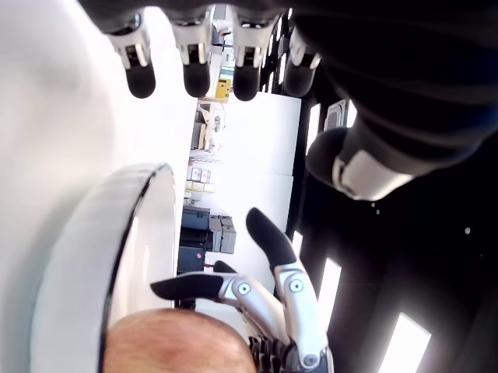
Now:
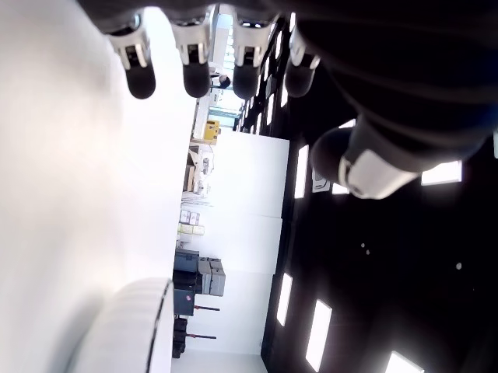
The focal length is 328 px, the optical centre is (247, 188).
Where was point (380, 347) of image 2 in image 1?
[389, 308]
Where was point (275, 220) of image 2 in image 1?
[285, 177]
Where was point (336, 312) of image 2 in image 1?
[345, 271]
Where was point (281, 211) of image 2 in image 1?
[292, 169]
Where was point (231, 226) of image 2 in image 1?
[242, 183]
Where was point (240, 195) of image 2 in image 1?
[252, 152]
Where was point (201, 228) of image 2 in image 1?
[213, 186]
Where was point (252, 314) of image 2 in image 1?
[262, 272]
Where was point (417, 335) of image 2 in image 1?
[425, 298]
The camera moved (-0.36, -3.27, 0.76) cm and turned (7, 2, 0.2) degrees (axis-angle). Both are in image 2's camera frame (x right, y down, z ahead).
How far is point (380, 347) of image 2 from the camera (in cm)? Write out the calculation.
In image 1: (389, 308)
Lens distortion: too large to triangulate
Estimated depth ≈ 220.8 cm
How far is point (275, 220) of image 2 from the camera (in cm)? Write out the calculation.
In image 1: (285, 177)
Lens distortion: small
Corrected for the turn = (285, 177) rotated by (-7, -2, -0.2) degrees = (274, 217)
Disparity in y = 217 - 220 = -3 px, too small to triangulate
Estimated depth ≈ 419.7 cm
